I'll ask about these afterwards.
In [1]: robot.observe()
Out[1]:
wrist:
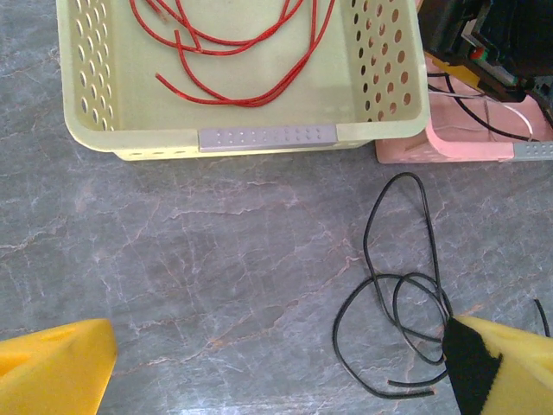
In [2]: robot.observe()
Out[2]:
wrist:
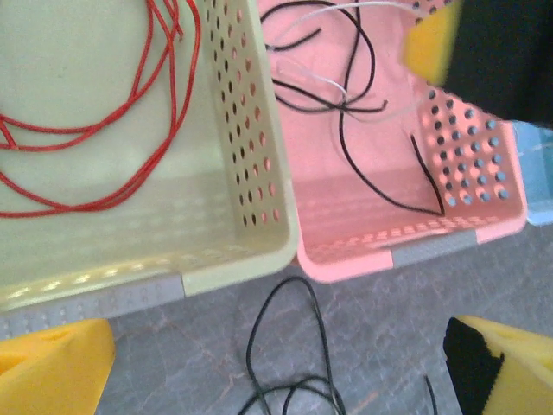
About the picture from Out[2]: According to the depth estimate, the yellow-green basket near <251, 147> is 21.5 centimetres from the camera.
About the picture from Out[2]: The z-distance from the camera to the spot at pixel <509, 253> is 38.8 centimetres.
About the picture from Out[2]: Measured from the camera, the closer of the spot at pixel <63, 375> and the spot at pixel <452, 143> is the spot at pixel <63, 375>.
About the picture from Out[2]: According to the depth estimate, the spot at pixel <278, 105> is 28.0 centimetres from the camera.
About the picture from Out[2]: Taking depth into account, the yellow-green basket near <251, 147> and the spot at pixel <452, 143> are 20.7 centimetres apart.
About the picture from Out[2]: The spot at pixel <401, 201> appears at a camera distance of 32.3 centimetres.
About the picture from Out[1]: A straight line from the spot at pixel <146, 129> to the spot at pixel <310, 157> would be 13.1 centimetres long.
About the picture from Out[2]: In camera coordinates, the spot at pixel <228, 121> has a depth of 24.4 centimetres.
